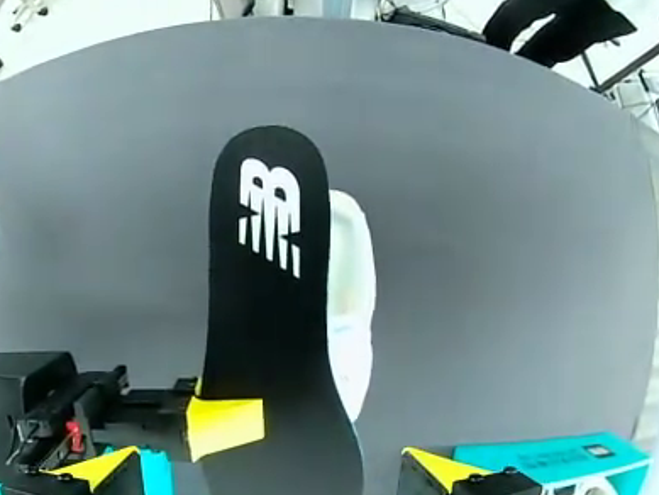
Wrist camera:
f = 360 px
Where along the depth axis is the insole at x=271, y=360, counting from the camera? Reply in plain English.
Answer:
The estimated depth of the insole at x=271, y=360 from the camera is 16.4 cm.
From the camera, how far is the point at x=554, y=139? Reply in plain English.
Answer:
The camera is separated from the point at x=554, y=139 by 51.7 cm.
Please compute the straight-line distance between the point at x=9, y=317 and the insole at x=271, y=360. Reply in plain English.
Answer:
The straight-line distance between the point at x=9, y=317 and the insole at x=271, y=360 is 58.7 cm.
I want to know how far the point at x=380, y=61 is from the camera. Reply in plain English.
Answer:
The depth of the point at x=380, y=61 is 50.8 cm.
Next: the point at x=39, y=489 or the point at x=266, y=104, which is closer to the camera? Reply in plain English.
Answer:
Between the point at x=39, y=489 and the point at x=266, y=104, the lens is nearest to the point at x=39, y=489.
Report the depth value at the point at x=9, y=317. Reply in plain English.
Answer:
The camera sees the point at x=9, y=317 at a depth of 42.9 cm.
How much is the distance from the point at x=170, y=55 to the point at x=554, y=139? Reply in plain English.
Answer:
The segment joining the point at x=170, y=55 and the point at x=554, y=139 has a length of 64.9 cm.
So how far is the point at x=266, y=104 from the point at x=310, y=121? Reply in plain English.
Answer:
The point at x=310, y=121 lies at a distance from the point at x=266, y=104 of about 6.9 cm.
